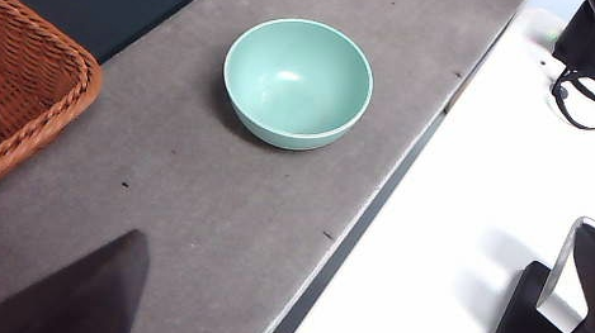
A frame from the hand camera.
**please estimate depth for the bowl at <298, 81>
(in m)**
approx. 0.522 meters

**Tell me how far into the scene the wicker basket at <39, 79> sits, measured from the camera. (in m)**
approx. 0.442 meters

**how wide would u say the bowl at <298, 81> is
(in m)**
approx. 0.121 meters

**Now find how far the wicker basket at <39, 79> is from the bowl at <298, 81>. (in m)**
approx. 0.204 meters

